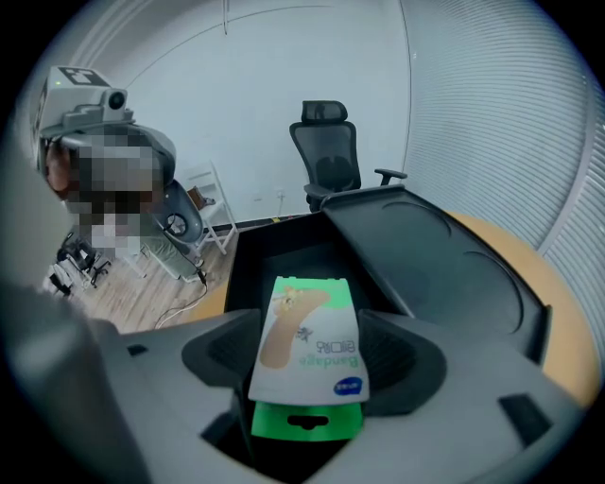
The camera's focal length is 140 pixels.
Between point (338, 183) and point (305, 211), the one that comes first in depth is point (338, 183).
Measured from the camera, point (270, 208) is 148 cm away.
The distance from the camera to point (267, 162) is 117 cm.
Point (216, 354) appears at a camera distance of 5 cm.
In camera coordinates, point (238, 225) has a depth of 157 cm.
Going straight from point (216, 354) to point (267, 162) covers 139 cm.
The estimated depth of point (205, 238) from the camera is 140 cm.
